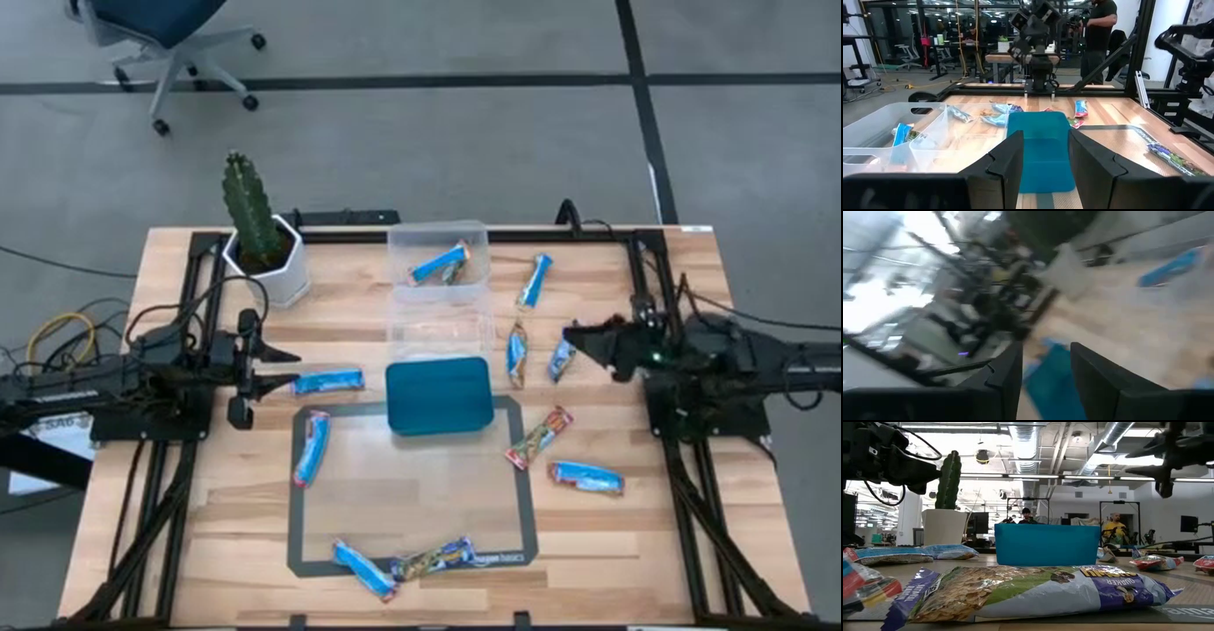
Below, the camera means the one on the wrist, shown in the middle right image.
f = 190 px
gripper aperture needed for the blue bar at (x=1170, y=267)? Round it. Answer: 3 cm
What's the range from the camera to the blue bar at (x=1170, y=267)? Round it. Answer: 34 cm
